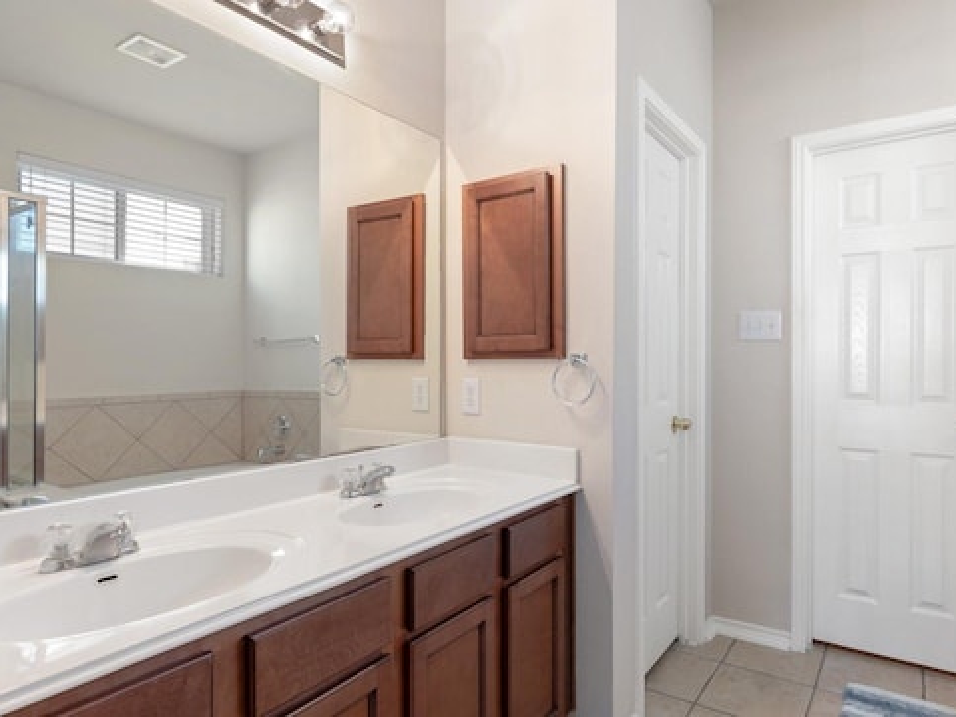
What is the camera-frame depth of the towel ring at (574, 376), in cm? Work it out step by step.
Opposite edges: (575, 352), (575, 407)
Real span across the view ~ 16.8 cm
Span in the image = 407 - 352 = 55 px
Focal length ~ 600 px
Distance from the camera = focal length * real span / span in the image = 600 * 16.8 / 55 = 183.3 cm
